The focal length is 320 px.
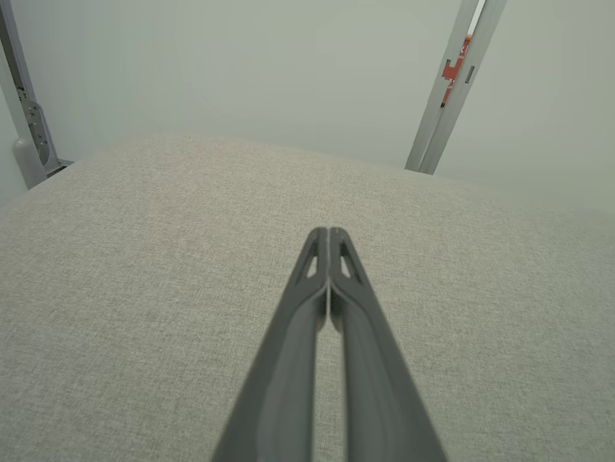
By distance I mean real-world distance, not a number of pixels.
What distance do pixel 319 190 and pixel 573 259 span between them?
0.292 metres

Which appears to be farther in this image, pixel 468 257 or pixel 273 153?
pixel 273 153

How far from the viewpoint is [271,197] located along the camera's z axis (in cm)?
34.2

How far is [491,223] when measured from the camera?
365 mm

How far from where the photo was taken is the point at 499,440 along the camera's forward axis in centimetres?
18.6

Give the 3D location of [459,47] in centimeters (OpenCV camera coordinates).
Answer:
(31.1, -37.7, 61.2)

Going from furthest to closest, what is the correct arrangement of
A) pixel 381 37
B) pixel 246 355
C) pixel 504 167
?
pixel 504 167 → pixel 381 37 → pixel 246 355

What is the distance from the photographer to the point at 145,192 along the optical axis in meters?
0.328

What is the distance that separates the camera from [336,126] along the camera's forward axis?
74.2 centimetres

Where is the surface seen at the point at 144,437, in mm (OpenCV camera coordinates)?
(-87, 111, 168)

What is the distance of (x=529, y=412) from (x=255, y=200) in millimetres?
286

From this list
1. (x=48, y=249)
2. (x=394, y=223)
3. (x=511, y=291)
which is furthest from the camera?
(x=394, y=223)

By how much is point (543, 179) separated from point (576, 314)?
63.5 cm

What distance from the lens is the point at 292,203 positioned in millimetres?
338

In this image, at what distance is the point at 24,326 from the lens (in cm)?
19.9

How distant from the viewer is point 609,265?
332 millimetres

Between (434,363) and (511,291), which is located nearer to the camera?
(434,363)

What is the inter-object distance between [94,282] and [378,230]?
24.9cm

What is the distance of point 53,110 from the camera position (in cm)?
80.7

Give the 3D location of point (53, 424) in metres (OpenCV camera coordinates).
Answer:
(-0.136, 0.104, 0.166)

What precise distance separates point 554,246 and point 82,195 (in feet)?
1.686

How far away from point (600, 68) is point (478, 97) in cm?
24.4

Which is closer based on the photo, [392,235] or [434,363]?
[434,363]
